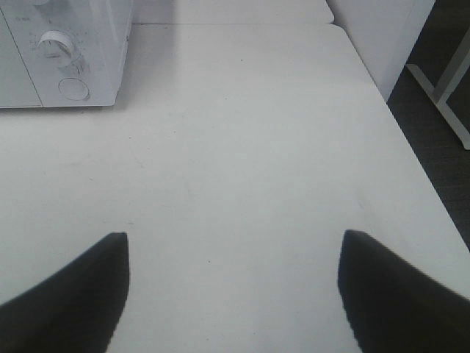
What forward advance puts the fingertips level with the round button at x=74, y=88?
Answer:
Approx. 37.9 cm.
how far sideways is the round button at x=74, y=88 from the tool tip
Answer:
Best guess: 19.7 cm to the left.
